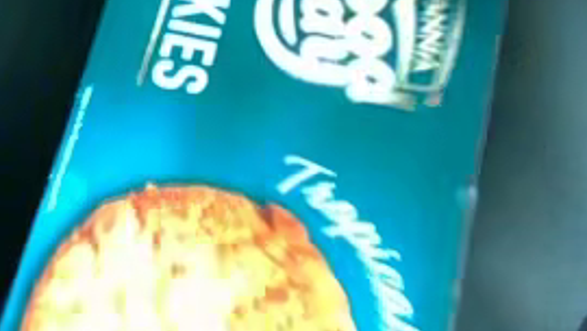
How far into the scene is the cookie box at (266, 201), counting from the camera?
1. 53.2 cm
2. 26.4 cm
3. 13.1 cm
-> 3
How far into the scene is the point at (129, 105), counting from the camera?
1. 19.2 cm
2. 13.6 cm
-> 2
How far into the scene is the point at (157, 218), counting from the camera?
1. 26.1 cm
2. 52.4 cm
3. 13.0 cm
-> 3
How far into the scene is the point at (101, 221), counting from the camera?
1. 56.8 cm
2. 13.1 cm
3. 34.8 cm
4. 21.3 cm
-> 2
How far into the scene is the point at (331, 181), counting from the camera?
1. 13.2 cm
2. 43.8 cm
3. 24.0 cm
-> 1
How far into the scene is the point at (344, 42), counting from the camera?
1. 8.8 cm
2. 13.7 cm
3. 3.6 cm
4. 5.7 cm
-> 2
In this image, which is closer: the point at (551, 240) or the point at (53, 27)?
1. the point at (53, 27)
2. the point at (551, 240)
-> 1
